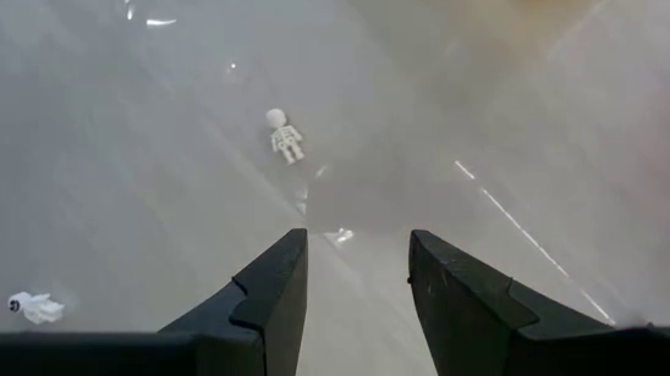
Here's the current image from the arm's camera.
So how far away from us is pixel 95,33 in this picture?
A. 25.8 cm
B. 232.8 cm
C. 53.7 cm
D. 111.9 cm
A. 25.8 cm
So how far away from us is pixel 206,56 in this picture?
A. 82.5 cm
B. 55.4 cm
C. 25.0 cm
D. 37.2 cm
C. 25.0 cm
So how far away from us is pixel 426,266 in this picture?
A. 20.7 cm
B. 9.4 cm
B. 9.4 cm
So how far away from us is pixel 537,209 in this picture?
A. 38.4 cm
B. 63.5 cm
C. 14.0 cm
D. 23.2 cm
D. 23.2 cm
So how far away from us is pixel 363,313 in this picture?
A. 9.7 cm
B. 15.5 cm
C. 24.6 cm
C. 24.6 cm
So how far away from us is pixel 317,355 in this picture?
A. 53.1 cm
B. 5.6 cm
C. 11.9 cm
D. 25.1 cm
D. 25.1 cm
